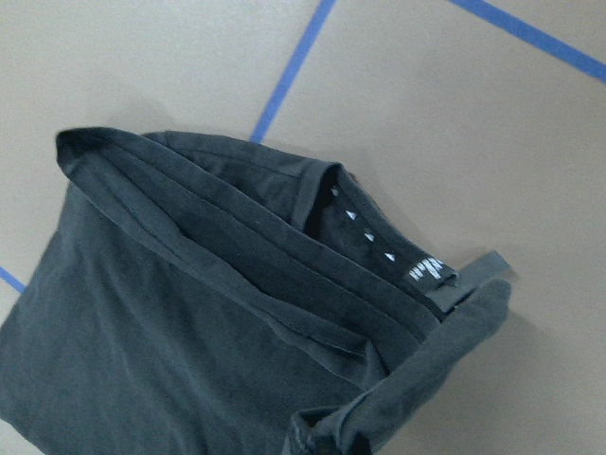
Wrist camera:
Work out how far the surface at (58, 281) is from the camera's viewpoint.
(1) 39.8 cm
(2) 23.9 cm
1
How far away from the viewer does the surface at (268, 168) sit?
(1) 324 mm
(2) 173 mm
1
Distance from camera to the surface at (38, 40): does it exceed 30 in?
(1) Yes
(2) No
2
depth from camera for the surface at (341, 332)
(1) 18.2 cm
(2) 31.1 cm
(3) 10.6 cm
2
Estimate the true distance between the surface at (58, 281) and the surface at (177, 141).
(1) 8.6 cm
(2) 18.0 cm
2
